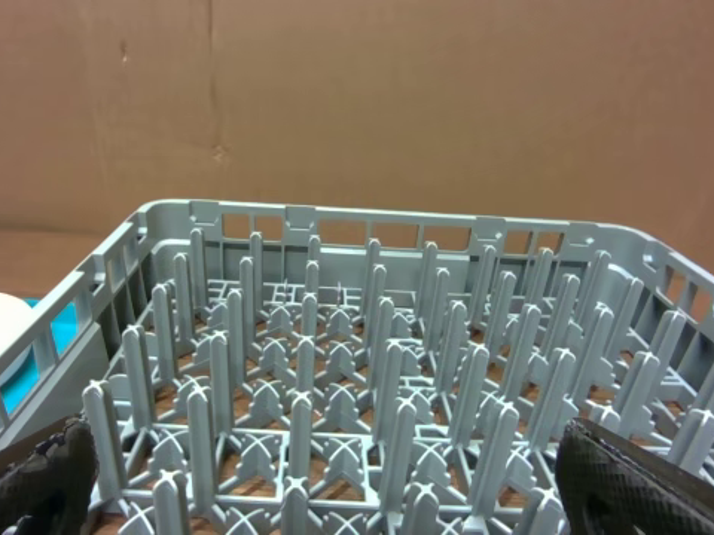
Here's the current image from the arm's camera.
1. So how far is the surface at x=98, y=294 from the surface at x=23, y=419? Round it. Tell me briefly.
About 11 centimeters.
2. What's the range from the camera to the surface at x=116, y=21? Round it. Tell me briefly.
Roughly 50 centimeters.
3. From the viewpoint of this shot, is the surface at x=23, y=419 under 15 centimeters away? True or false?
False
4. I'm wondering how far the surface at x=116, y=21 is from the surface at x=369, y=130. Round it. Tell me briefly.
Just about 30 centimeters.
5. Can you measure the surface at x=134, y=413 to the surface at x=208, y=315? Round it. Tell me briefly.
Around 15 centimeters, point to point.
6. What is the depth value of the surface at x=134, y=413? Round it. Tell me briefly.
Looks like 30 centimeters.
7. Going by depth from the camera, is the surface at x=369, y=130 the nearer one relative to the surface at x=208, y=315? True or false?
False
